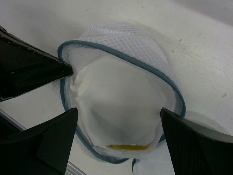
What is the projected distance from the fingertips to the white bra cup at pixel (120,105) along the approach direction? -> 1.0 cm.
